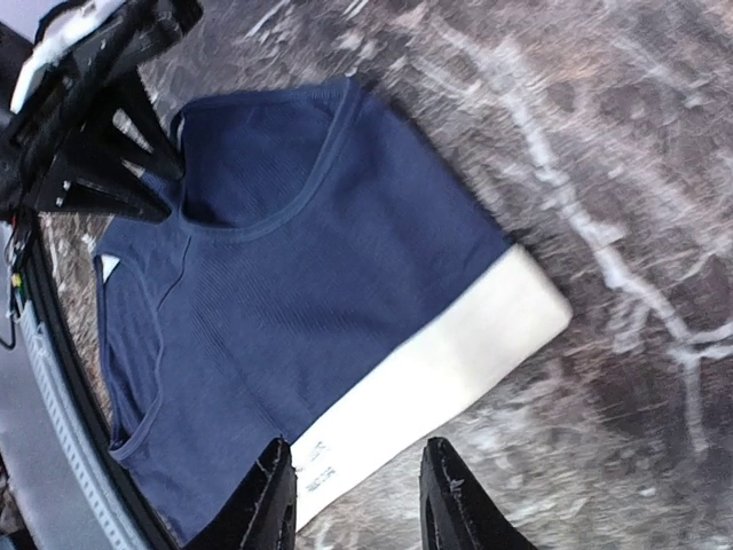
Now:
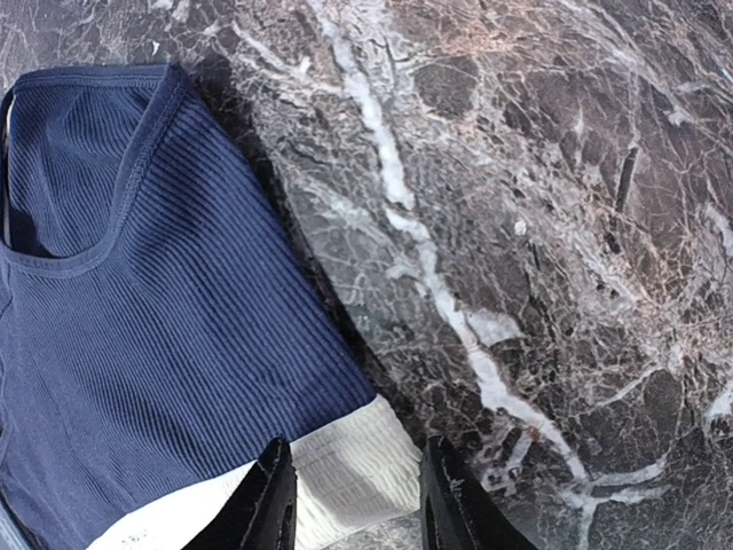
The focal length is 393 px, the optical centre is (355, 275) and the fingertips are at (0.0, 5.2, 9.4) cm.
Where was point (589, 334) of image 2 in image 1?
[662, 233]
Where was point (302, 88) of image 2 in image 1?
[472, 103]
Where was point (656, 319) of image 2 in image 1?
[700, 222]
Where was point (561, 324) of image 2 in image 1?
[644, 229]
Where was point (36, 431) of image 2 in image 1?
[197, 391]
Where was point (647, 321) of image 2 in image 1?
[694, 223]
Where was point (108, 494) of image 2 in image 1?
[281, 421]
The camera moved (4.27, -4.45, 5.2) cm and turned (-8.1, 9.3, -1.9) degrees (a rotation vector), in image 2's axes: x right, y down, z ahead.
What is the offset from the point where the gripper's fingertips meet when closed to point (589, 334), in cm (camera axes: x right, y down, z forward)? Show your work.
In image 1: (662, 233)
Lens distortion: too large to triangulate
Estimated depth: about 8.2 cm
Right of the camera: about 5.6 cm
Down from the camera: about 1.4 cm
Offset = (right, down, depth) - fingertips = (5.6, 1.4, 8.2) - (0.0, 5.2, 9.4) = (5.6, -3.8, -1.2) cm
Would closing now pinch that exact spot? no
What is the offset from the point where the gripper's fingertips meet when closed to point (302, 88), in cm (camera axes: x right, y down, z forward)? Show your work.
In image 1: (472, 103)
Lens distortion: too large to triangulate
Estimated depth: about 9.7 cm
Right of the camera: about -1.4 cm
Down from the camera: about -5.0 cm
Offset = (right, down, depth) - fingertips = (-1.4, -5.0, 9.7) - (0.0, 5.2, 9.4) = (-1.4, -10.2, 0.3) cm
Would closing now pinch that exact spot? no
